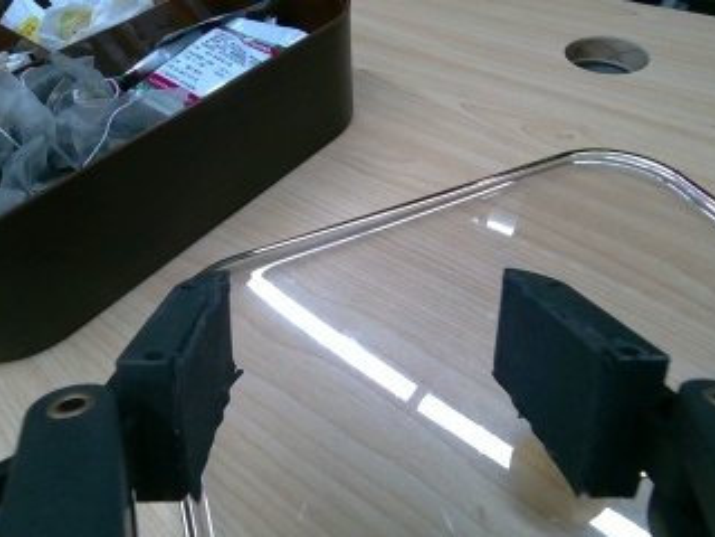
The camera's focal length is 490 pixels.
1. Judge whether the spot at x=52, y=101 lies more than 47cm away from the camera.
No.
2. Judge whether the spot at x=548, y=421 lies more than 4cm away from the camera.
Yes.
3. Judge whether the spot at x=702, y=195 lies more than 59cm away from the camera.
No.
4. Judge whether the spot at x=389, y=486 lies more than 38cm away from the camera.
No.
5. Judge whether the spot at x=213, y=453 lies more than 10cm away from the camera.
Yes.
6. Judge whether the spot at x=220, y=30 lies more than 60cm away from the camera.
No.
